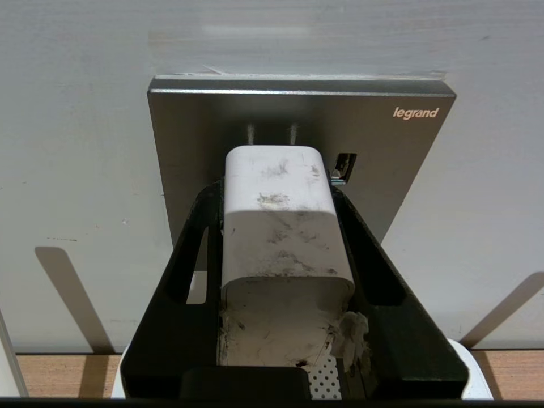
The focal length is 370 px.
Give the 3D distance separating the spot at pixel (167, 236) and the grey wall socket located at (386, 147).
About 100 mm.
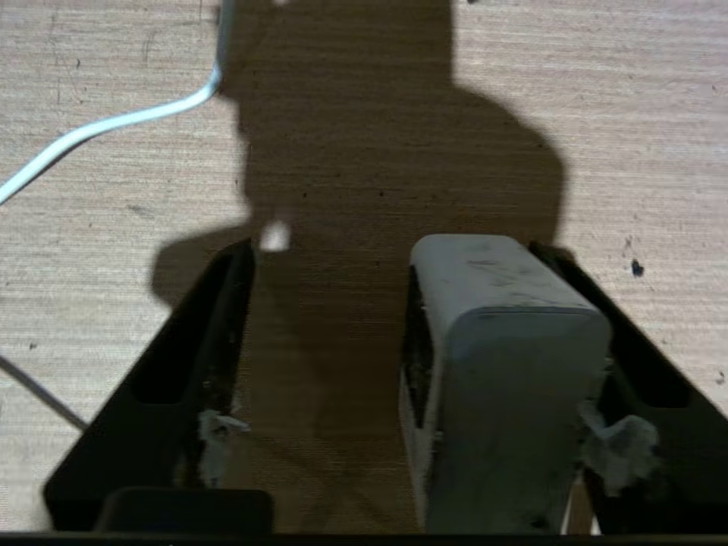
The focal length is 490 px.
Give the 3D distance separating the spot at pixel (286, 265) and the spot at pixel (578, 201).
About 93 mm.
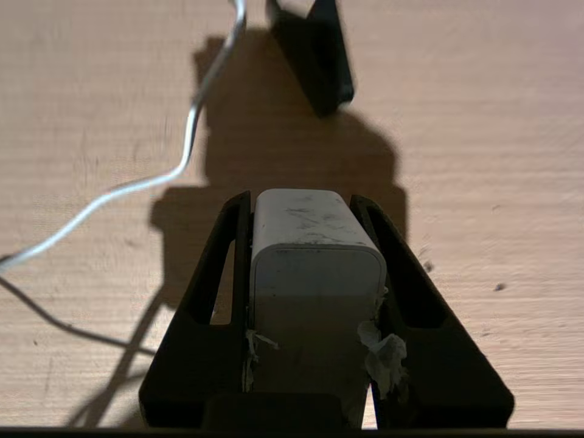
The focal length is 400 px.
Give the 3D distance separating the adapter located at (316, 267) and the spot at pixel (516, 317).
About 171 mm.
